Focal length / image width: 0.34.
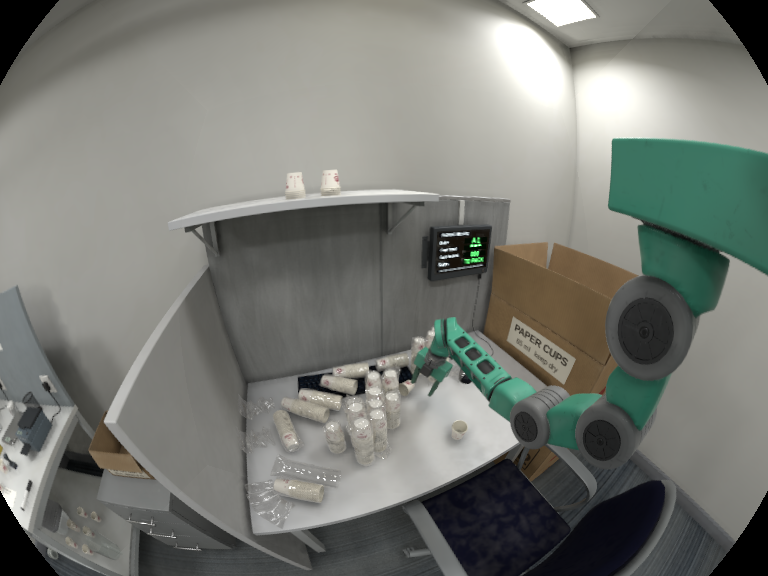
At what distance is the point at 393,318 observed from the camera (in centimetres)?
106.5

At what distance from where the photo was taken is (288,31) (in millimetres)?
552

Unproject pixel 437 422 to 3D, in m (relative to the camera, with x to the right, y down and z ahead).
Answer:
(0.177, 0.446, 0.777)

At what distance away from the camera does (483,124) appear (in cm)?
95.2

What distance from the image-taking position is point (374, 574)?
2.216ft

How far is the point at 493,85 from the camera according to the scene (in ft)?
2.910

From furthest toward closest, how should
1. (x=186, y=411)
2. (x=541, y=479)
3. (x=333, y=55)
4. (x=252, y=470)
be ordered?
(x=541, y=479), (x=333, y=55), (x=252, y=470), (x=186, y=411)

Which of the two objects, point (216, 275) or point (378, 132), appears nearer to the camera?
point (216, 275)

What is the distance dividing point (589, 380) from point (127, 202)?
1.765 meters

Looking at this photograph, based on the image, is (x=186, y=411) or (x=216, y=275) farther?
(x=216, y=275)

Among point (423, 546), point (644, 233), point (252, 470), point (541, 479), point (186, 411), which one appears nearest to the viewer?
point (644, 233)

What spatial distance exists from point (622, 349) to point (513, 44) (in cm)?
152.5

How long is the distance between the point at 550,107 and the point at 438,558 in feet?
6.617

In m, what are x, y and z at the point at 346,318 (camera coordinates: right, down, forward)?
(-0.143, 0.116, 0.984)

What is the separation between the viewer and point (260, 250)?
77.3 centimetres

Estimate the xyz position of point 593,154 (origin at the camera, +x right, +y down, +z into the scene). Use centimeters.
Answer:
(132.0, -84.1, 112.1)

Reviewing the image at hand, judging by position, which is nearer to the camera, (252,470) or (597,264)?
(252,470)

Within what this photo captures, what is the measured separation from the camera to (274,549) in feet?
1.528

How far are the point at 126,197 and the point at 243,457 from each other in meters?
0.967

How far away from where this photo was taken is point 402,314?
1.074 metres

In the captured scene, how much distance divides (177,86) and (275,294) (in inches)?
33.41

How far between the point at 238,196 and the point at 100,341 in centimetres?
95.2

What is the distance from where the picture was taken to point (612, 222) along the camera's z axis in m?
1.128
